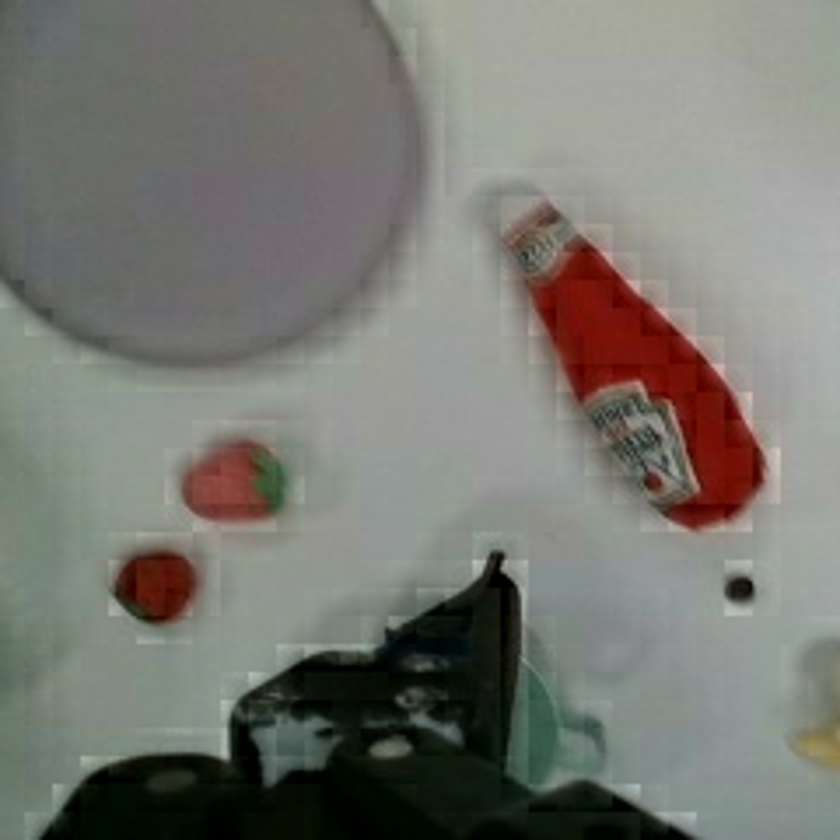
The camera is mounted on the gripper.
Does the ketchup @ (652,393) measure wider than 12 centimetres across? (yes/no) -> No
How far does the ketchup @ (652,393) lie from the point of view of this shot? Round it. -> It's 50 centimetres away.
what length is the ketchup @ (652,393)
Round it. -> Approximately 17 centimetres.
